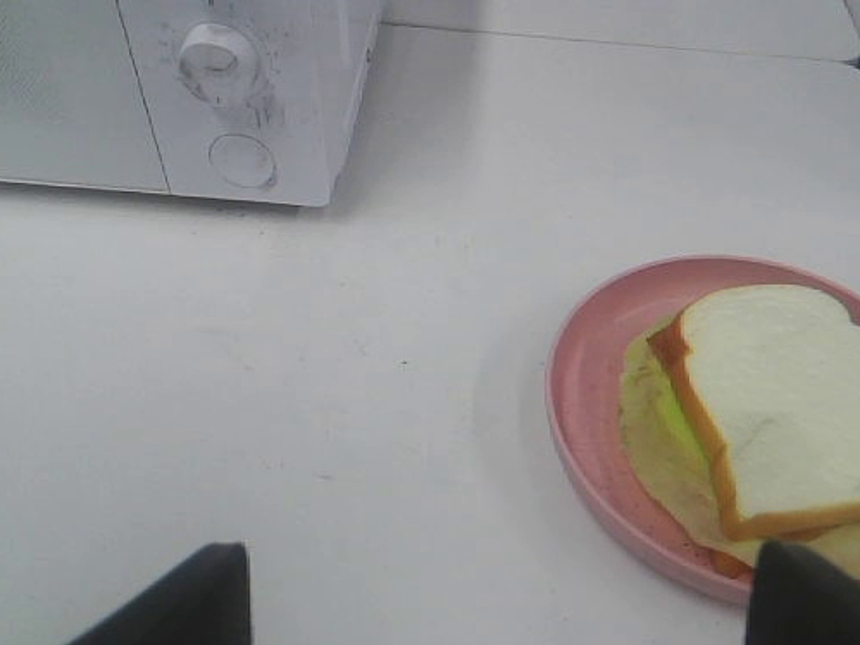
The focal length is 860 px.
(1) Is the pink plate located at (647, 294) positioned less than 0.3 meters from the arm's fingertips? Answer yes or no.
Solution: No
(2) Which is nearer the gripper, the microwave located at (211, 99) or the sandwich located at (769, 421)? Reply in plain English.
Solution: The closer one is the sandwich.
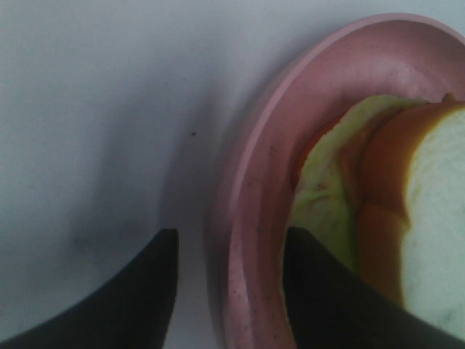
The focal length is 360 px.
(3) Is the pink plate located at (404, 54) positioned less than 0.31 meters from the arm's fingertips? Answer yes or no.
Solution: Yes
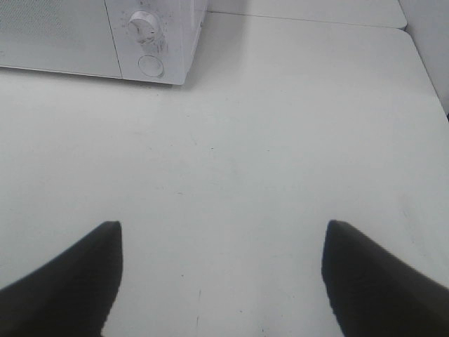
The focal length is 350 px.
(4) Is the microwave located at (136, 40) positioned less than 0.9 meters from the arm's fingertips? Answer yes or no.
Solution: Yes
